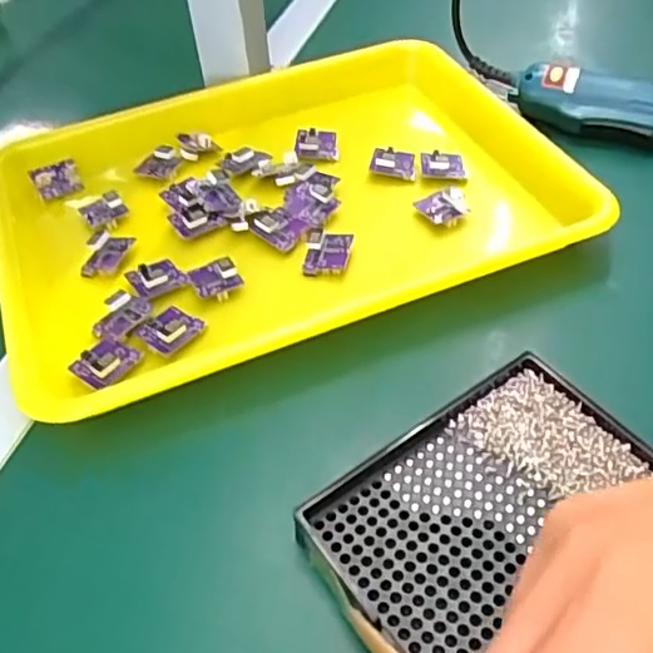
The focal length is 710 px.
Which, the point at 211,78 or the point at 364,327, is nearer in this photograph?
the point at 364,327

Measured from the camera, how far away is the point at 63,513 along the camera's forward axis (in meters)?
0.310

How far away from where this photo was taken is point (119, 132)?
0.473 m

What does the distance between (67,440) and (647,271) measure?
0.315 meters

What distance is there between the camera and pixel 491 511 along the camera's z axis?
29.1cm

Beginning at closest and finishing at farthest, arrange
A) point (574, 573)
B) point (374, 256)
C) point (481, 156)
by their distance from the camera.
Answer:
point (574, 573) < point (374, 256) < point (481, 156)

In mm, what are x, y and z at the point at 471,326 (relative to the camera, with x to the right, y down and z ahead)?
(77, 0, 371)

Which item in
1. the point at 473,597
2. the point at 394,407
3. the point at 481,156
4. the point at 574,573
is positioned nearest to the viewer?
the point at 574,573

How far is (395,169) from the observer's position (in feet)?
1.485

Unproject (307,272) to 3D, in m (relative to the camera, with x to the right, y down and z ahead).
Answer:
(-0.011, -0.031, 0.404)

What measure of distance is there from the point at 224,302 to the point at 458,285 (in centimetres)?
12.7

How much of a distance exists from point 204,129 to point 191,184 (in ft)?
0.237

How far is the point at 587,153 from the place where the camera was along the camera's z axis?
468mm

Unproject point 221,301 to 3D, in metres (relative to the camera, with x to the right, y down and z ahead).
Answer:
(-0.058, -0.014, 0.389)

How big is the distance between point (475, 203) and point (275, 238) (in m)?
0.124

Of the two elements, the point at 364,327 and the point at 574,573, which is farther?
the point at 364,327

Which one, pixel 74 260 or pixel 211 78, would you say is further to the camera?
pixel 211 78

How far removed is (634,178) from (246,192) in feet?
0.816

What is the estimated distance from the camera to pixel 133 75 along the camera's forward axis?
28.86 inches

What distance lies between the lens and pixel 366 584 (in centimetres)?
27.5

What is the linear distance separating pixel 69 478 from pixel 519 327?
0.758ft

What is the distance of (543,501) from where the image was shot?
0.292 metres

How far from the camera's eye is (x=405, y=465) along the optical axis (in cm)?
30.8
